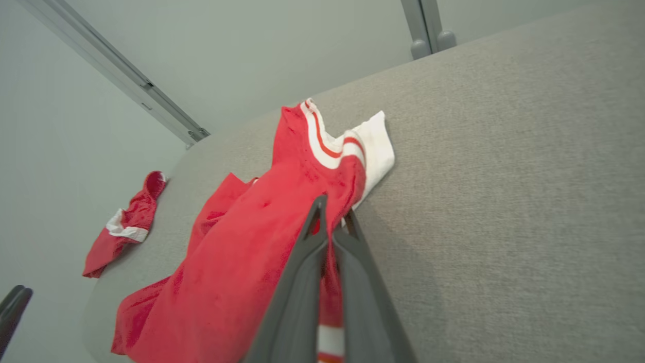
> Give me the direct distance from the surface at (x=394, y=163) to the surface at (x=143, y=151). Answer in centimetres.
Estimated: 98.3 centimetres.
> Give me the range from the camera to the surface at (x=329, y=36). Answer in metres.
Maybe 0.699 metres.
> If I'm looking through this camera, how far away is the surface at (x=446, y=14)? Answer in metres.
0.590 metres from the camera.
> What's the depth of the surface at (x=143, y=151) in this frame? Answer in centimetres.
The depth is 91.2 centimetres.
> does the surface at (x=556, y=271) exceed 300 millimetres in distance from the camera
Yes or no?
No
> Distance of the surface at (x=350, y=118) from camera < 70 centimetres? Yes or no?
Yes
